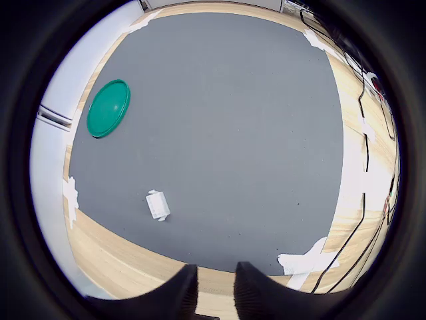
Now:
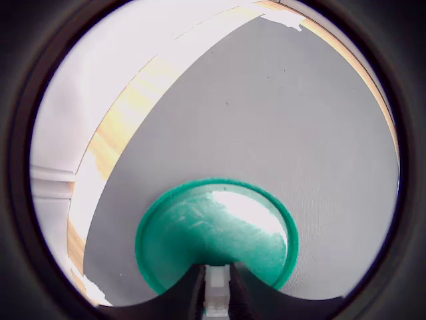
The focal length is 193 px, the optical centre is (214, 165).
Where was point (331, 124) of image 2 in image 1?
[144, 51]
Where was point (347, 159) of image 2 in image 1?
[154, 54]
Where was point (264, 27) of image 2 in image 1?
[128, 38]
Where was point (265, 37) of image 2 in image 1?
[126, 42]
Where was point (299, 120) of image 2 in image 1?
[130, 60]
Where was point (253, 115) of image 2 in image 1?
[115, 69]
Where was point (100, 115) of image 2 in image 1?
[79, 98]
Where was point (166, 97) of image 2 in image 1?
[96, 81]
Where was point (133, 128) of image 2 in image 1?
[88, 93]
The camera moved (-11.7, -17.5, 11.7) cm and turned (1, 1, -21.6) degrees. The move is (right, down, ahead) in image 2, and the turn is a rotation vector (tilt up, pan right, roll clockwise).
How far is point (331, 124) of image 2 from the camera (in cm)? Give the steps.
Match in image 1: (144, 51)
Lens distortion: too large to triangulate
Estimated depth: about 9.6 cm
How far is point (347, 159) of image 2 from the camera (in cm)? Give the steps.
Match in image 1: (154, 54)
Lens distortion: too large to triangulate
Estimated depth: about 9.3 cm
